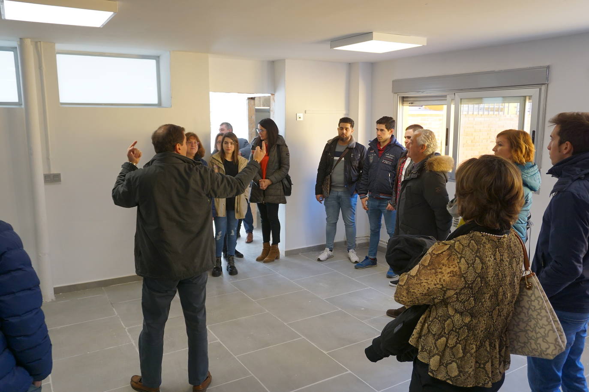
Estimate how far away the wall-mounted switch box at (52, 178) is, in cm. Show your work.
Opposite edges: (43, 178), (61, 177)
Real size ≈ 16.4 cm
Size in the image = sqrt((61 - 43)^2 + (178 - 177)^2) = 18 px
Focal length ≈ 450 px
Depth = focal length * real size / size in the image = 450 * 16.4 / 18 = 410.0 cm
